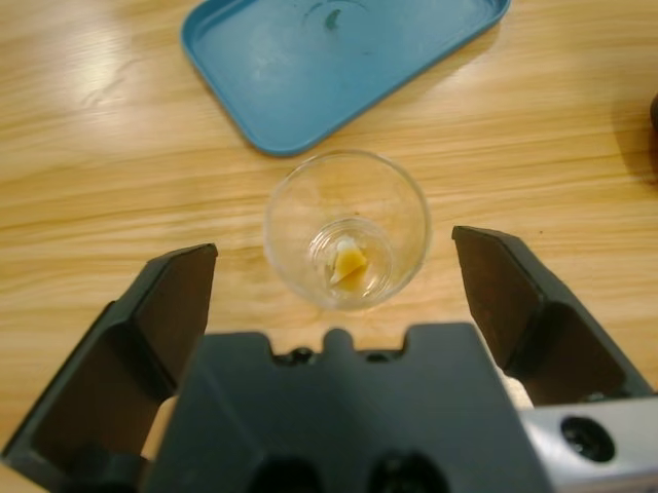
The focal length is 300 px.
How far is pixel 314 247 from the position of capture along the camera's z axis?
0.702 ft

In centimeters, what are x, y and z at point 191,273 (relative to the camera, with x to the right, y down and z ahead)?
(-4.7, 0.2, 9.9)

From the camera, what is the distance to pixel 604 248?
197 mm

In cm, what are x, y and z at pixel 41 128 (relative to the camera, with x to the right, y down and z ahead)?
(-26.1, -12.2, 26.2)

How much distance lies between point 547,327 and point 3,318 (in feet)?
1.14

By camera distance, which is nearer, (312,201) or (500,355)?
(500,355)

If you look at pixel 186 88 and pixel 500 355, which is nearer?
pixel 500 355

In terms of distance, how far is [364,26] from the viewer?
0.813ft

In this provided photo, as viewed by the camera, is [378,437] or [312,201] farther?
[312,201]

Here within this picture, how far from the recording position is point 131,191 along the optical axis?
239 millimetres

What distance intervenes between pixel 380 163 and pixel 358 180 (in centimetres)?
2.0

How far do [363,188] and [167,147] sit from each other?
0.16m

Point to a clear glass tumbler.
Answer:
(346, 229)

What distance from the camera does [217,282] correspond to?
21.7 centimetres

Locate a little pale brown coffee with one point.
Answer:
[350, 265]

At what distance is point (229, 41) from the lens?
25.8cm

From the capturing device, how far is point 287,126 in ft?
0.77

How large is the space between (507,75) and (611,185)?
0.358 feet

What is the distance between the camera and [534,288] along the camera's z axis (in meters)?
0.07
